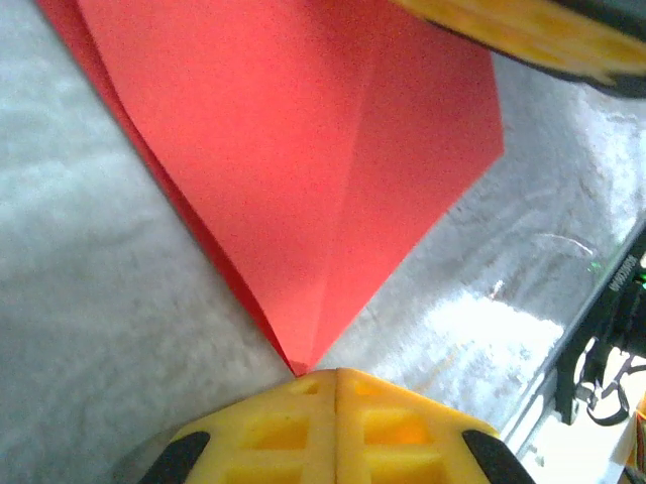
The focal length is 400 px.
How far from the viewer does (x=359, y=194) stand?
0.302 feet

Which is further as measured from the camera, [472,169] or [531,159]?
[531,159]

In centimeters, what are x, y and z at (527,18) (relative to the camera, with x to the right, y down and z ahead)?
(2.8, -3.2, 5.6)

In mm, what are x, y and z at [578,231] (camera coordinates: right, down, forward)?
(133, -6, 208)

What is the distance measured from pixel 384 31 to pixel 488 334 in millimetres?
124

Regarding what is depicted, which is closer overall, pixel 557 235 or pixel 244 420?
pixel 244 420

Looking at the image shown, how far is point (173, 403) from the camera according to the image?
0.07 meters

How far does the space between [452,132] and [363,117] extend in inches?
1.42

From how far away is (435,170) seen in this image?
0.11 meters

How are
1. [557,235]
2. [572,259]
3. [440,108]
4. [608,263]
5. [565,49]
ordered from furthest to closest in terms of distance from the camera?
[608,263] > [572,259] > [557,235] > [440,108] > [565,49]

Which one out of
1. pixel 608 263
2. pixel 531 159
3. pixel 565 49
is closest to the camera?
pixel 565 49

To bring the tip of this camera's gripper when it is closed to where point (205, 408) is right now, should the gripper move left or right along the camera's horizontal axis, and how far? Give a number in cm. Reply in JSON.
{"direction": "left", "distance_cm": 2.6}

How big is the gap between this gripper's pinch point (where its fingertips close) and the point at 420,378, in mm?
51

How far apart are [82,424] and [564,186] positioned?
0.640 feet

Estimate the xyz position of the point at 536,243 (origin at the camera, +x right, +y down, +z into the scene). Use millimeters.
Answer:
(92, 0, 173)

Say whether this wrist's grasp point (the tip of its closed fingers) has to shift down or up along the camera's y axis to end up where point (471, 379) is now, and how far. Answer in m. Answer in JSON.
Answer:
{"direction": "down", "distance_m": 0.021}

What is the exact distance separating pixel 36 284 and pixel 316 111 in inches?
2.18

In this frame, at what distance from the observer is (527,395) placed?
218 mm

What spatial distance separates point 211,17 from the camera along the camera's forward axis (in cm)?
6.1

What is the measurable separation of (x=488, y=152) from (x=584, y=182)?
105 millimetres

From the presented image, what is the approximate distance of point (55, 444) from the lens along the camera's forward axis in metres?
0.06

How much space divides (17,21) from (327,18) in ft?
0.16

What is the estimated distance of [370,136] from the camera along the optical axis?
0.296 feet

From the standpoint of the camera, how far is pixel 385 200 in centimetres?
9.9

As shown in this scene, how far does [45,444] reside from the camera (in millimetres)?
60

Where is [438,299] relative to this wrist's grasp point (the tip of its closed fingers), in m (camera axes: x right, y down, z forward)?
(0.034, -0.016, 0.035)

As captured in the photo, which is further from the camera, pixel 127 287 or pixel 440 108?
pixel 440 108
